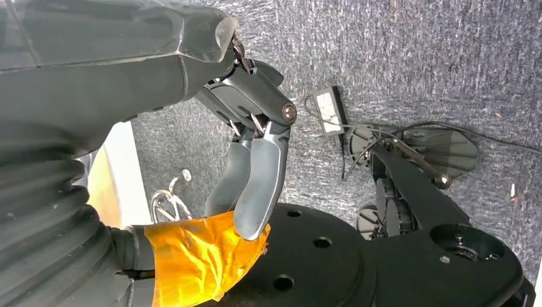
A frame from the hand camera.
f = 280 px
Depth reading at the surface at <528, 184>? Answer: The distance from the camera to the surface at <528, 184> comes out to 504mm.
Depth reading at the surface at <447, 164>? Answer: The distance from the camera to the surface at <447, 164> comes out to 557mm.
Depth reading at the surface at <489, 239>? Answer: The distance from the camera to the surface at <489, 239> comes out to 222mm.
Depth reading at the surface at <511, 224>? Answer: The distance from the camera to the surface at <511, 224> comes out to 538mm.
Depth reading at the surface at <169, 118>? Answer: The distance from the camera to the surface at <169, 118> comes out to 1153mm.
